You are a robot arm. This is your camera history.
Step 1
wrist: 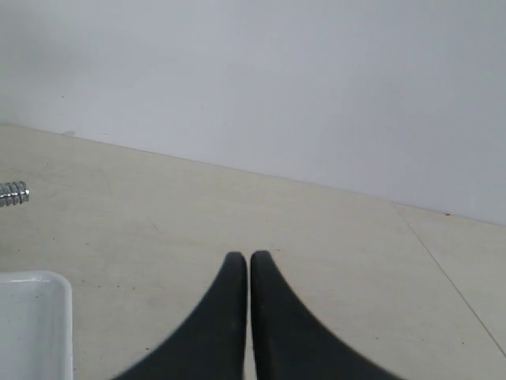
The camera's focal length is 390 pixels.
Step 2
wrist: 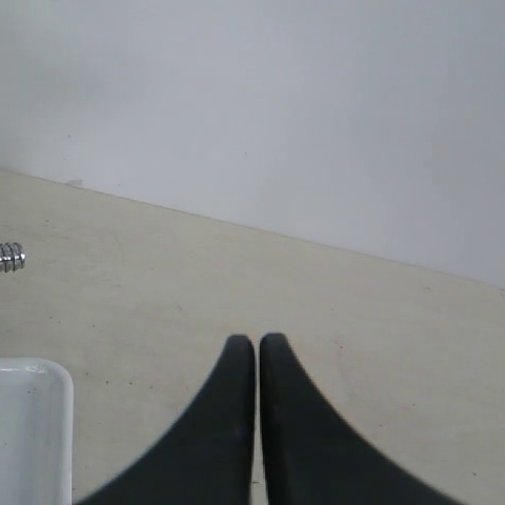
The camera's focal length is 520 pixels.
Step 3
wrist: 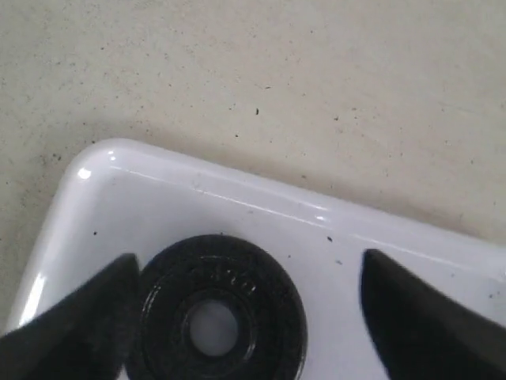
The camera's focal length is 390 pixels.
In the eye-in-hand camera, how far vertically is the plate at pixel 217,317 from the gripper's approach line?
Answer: 6.7 cm down.
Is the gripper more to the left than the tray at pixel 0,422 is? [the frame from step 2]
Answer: No
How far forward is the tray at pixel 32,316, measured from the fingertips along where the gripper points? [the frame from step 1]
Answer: Around 17.3 cm to go.
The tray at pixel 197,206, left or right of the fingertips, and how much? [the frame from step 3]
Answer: Best guess: 3.1 cm to the left.
